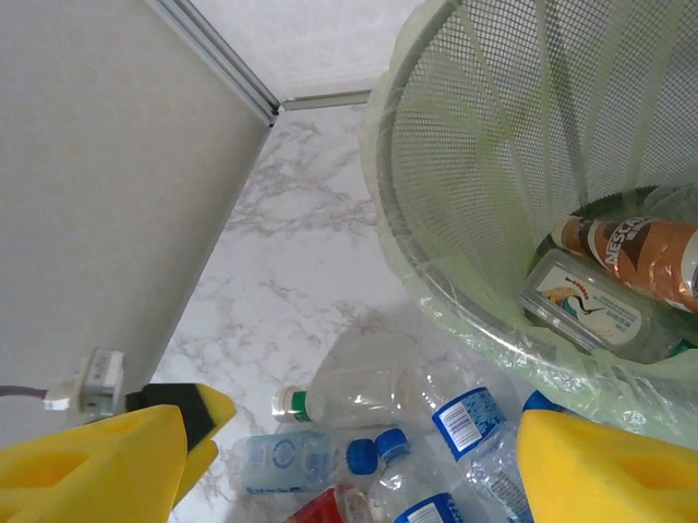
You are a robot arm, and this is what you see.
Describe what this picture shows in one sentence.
Yellow gripper fingers are above several plastic bottles on a white marble-patterned surface, beside a mesh bin with a pale green liner that has more bottles inside.
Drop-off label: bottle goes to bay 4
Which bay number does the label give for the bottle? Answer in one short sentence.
The bottle goes to bay 4.
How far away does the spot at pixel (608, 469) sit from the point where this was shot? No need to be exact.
65 millimetres
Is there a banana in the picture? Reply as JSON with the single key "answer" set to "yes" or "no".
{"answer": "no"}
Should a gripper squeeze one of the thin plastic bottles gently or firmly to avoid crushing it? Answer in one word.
Gently
